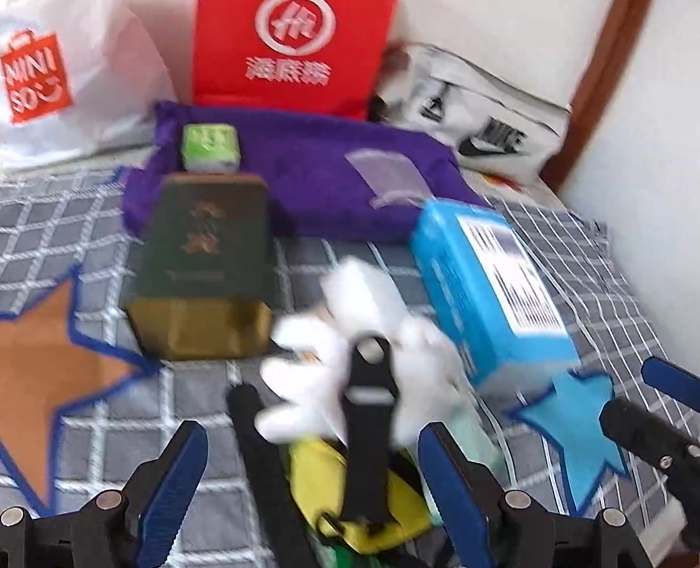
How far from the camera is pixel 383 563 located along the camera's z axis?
0.15 metres

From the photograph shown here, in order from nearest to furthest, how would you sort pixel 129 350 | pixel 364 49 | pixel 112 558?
pixel 112 558 < pixel 129 350 < pixel 364 49

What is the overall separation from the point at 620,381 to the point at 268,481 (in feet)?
1.20

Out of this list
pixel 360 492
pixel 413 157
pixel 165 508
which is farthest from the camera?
pixel 413 157

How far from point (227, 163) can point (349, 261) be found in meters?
0.19

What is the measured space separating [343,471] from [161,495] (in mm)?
98

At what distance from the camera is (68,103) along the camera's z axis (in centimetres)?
24.7

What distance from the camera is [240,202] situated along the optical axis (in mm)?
225

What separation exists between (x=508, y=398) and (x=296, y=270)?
0.631ft

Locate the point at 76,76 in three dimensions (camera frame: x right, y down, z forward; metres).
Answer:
(-0.250, -0.215, 0.231)

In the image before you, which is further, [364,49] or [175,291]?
[364,49]

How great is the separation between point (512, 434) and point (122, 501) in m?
0.25

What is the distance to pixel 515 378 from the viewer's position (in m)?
0.23

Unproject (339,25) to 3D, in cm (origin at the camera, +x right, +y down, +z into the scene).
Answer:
(-0.3, -30.8, 34.8)

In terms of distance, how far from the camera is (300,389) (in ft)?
0.55

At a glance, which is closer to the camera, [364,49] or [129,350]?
[129,350]

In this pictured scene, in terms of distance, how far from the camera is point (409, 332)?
0.583 feet

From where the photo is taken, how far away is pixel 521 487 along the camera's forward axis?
0.20m

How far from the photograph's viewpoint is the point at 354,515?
13.5 cm

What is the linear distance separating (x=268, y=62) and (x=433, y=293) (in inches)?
12.77

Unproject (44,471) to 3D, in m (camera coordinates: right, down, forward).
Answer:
(-0.169, 0.099, 0.127)

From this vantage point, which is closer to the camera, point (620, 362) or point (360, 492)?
point (360, 492)

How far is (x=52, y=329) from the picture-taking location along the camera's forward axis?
0.606 ft
